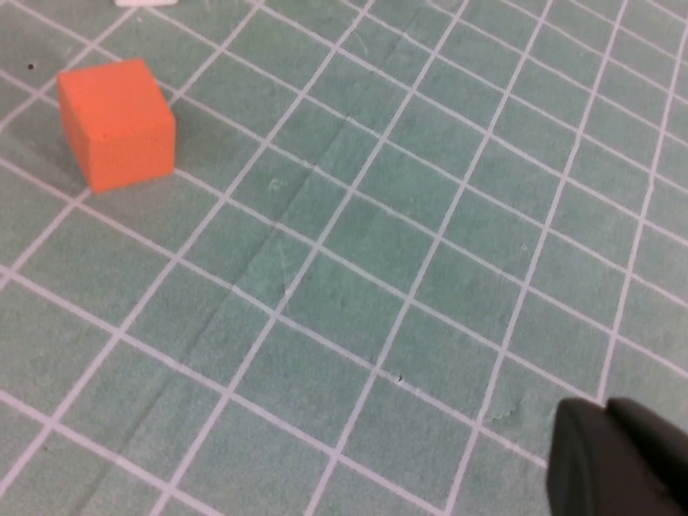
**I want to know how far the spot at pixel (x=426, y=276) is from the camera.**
Around 308 mm.

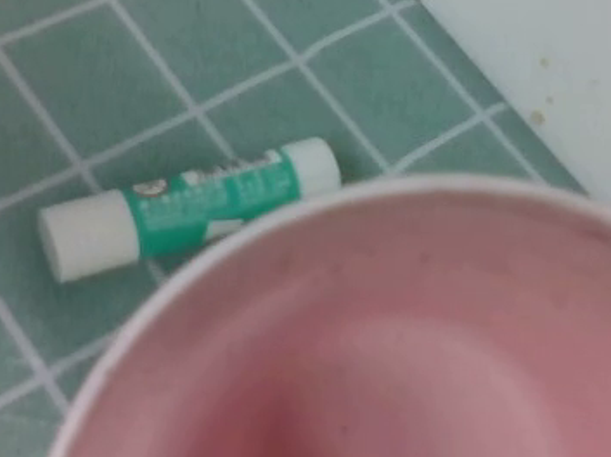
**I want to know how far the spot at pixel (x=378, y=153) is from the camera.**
Around 347 mm.

